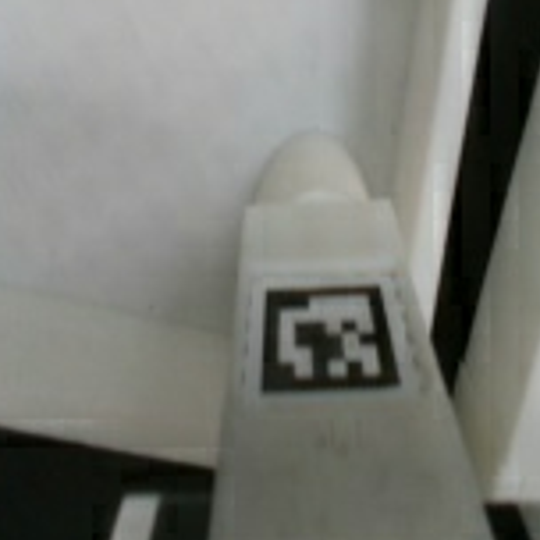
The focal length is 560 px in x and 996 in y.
Measured from the camera, pixel x=300, y=72 is 13.9 centimeters away.
The camera depth at pixel x=175, y=374 is 14.4 centimeters.
The depth of pixel x=211, y=204 is 14.7 centimeters.
Pixel x=488, y=282 is at a depth of 15.2 centimeters.
The z-distance from the camera to pixel x=26, y=371 is 13.7 centimeters.
The distance of pixel x=211, y=204 from pixel x=26, y=371 is about 4.9 centimeters.
A straight line from pixel x=339, y=26 to pixel x=474, y=374 would be 6.6 centimeters long.
The direct distance between pixel x=175, y=374 and pixel x=488, y=282 works out to 8.5 centimeters.
